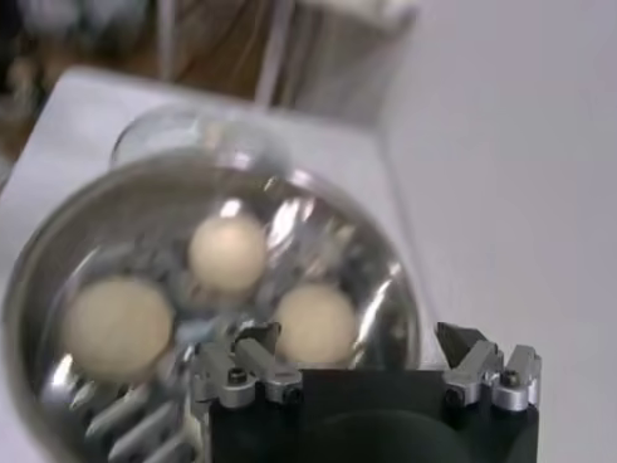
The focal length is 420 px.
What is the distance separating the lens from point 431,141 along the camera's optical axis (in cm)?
70.2

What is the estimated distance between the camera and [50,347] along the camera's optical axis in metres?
0.323

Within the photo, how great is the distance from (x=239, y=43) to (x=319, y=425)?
2.398 meters

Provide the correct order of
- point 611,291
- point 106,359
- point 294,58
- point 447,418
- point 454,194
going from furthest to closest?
point 294,58 > point 454,194 > point 611,291 > point 106,359 > point 447,418

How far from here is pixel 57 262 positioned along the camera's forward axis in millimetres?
329

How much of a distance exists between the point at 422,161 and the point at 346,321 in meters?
0.448

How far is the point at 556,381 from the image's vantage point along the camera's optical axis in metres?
0.407

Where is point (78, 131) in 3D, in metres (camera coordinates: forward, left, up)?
(0.683, 0.360, 0.157)

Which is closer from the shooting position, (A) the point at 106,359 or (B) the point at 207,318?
(A) the point at 106,359

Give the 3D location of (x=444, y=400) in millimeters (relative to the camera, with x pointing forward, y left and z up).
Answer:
(143, -48, -60)

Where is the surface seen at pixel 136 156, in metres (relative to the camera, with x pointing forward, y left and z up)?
(0.668, 0.266, 0.116)

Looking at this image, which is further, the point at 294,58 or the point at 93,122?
the point at 294,58

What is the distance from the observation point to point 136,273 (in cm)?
38.2

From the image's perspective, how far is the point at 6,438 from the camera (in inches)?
15.73

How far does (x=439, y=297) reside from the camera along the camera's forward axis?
24.80 inches

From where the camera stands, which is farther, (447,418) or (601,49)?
(601,49)

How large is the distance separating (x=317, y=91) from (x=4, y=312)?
134.6cm

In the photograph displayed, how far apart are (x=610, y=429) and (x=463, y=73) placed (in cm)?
51.0

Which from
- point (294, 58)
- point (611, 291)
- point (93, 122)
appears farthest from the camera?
point (294, 58)

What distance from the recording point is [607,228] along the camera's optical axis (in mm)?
374

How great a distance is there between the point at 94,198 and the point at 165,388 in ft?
0.519

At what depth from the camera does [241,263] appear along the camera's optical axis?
0.383 meters

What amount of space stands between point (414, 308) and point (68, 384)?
0.268m
